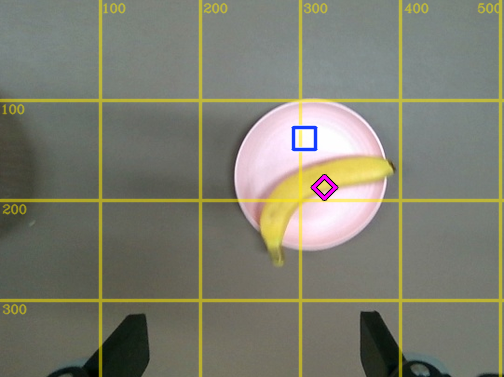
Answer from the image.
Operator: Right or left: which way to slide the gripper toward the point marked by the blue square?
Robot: right
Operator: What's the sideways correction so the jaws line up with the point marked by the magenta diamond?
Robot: 7.0 cm to the right
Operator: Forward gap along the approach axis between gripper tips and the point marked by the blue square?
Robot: 31.3 cm
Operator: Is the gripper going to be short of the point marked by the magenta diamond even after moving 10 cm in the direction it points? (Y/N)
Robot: Y
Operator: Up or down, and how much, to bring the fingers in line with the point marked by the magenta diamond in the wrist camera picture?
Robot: 2.7 cm up
